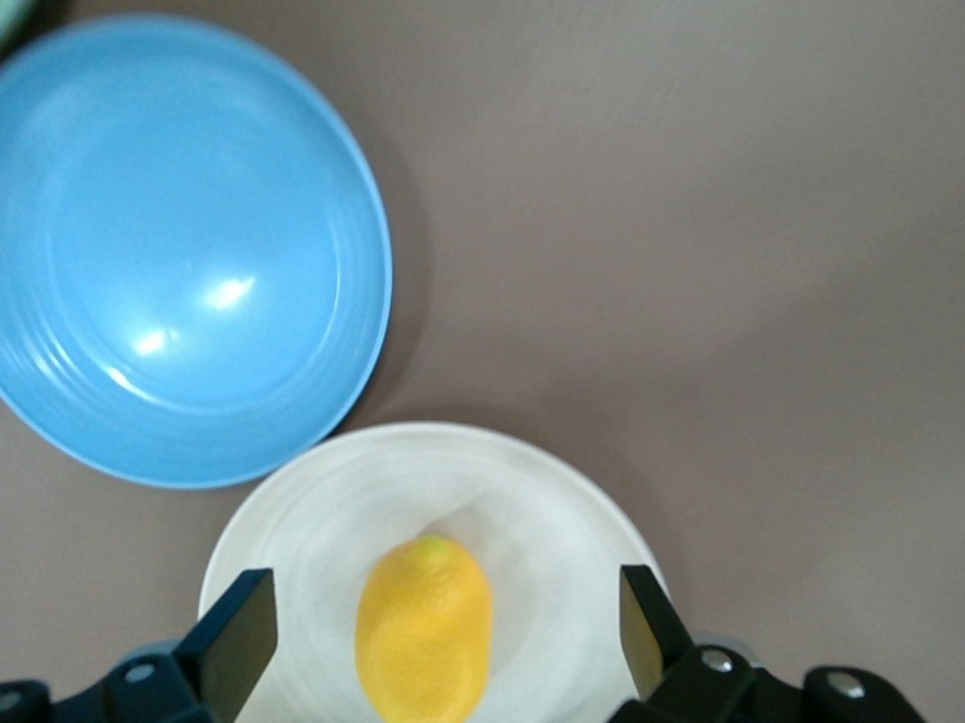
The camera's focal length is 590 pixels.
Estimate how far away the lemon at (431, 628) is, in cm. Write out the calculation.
Real size ≈ 5.9 cm
Endpoints: (356, 628), (492, 628)
Apparent size = 492 − 356 = 136 px
Distance from the camera = focal length × real size ÷ apparent size = 590 × 5.9 ÷ 136 = 25.6 cm
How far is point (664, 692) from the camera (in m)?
0.094
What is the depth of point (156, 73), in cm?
24.6
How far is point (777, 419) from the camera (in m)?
0.275
